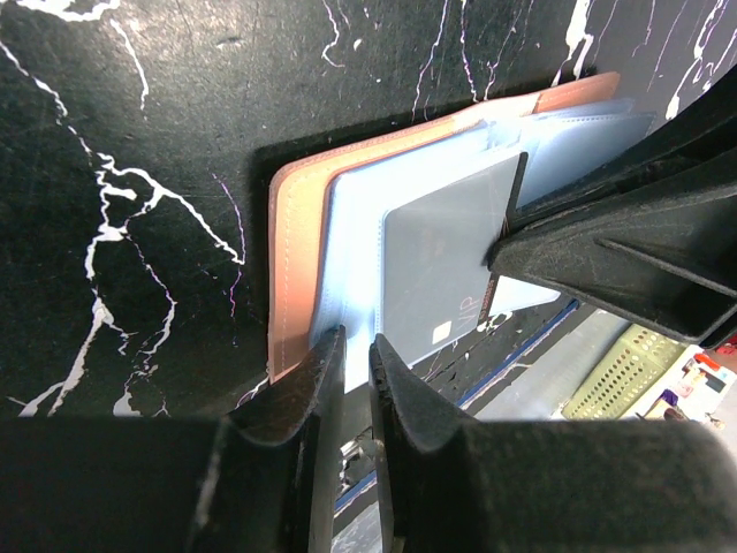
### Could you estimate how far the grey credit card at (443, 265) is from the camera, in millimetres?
152

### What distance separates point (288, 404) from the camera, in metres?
0.084

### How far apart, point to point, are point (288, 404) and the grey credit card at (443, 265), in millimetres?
85

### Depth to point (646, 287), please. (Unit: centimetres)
16.4

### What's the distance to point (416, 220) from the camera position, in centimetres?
12.8

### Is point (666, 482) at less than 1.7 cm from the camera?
No.

